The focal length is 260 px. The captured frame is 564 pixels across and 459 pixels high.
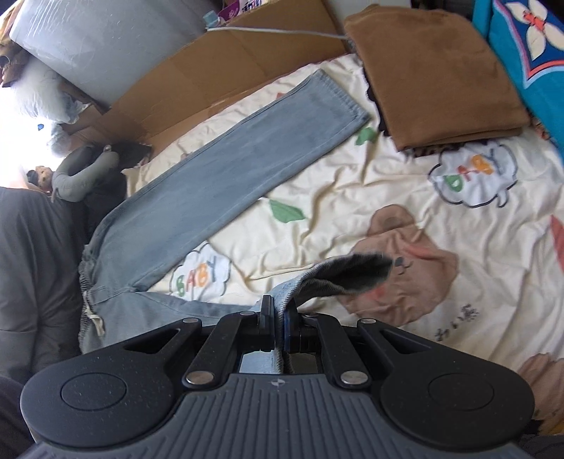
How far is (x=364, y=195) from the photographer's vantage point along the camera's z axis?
1.382 feet

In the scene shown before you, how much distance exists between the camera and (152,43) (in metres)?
0.509

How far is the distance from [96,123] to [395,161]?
3.180ft

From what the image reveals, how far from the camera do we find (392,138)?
1.261 ft

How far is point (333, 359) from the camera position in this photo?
67 millimetres

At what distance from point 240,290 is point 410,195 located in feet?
1.103

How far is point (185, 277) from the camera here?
1.806ft

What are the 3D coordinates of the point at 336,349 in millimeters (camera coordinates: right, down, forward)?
(15, 32, 73)

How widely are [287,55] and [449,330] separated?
69.3 cm

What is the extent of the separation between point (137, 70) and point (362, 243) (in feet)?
2.622

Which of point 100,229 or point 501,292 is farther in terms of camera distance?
point 100,229

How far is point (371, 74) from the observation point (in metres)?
0.361

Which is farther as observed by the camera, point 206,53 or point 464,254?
point 206,53

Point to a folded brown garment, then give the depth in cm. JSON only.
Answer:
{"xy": [434, 78], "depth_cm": 32.4}

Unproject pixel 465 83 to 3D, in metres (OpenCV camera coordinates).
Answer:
(0.305, -0.271, 0.306)

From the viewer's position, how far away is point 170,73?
0.583 meters

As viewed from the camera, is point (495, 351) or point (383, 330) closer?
point (383, 330)

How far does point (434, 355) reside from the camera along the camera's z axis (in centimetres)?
6.3
